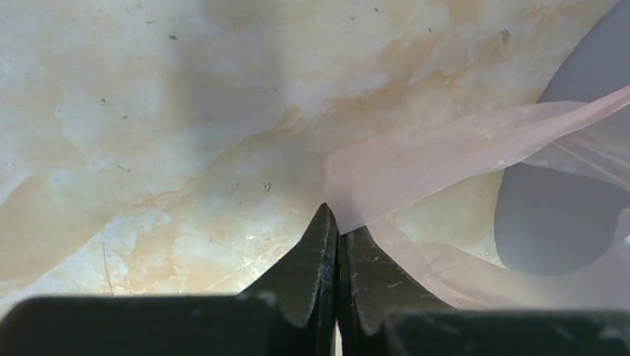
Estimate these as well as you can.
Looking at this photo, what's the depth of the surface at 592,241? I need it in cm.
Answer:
Approx. 18.5 centimeters
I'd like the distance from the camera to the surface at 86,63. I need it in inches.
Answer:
Approx. 4.4 inches
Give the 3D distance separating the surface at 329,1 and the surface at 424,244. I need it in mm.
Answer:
Approx. 122 millimeters
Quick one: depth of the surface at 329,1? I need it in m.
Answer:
Approx. 0.129 meters
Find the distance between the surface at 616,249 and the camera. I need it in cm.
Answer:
Approx. 17.8 centimeters
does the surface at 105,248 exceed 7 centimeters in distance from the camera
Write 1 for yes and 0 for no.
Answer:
1
